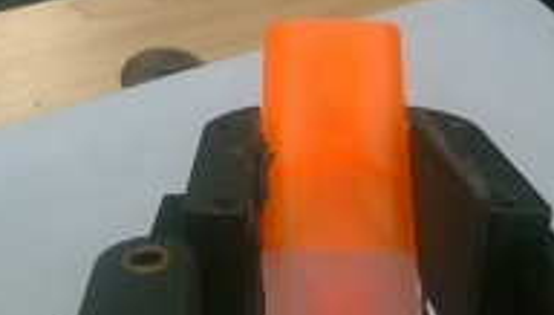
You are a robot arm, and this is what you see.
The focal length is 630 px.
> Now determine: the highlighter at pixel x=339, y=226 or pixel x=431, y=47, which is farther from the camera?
Pixel x=431, y=47
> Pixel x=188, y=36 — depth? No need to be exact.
About 37 centimetres
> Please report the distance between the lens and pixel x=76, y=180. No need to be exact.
About 26 centimetres
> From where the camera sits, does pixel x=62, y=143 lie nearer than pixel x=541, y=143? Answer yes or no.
Yes
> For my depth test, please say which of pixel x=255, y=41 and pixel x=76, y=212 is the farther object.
Pixel x=255, y=41
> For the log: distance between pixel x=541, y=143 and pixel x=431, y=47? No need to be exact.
About 8 centimetres
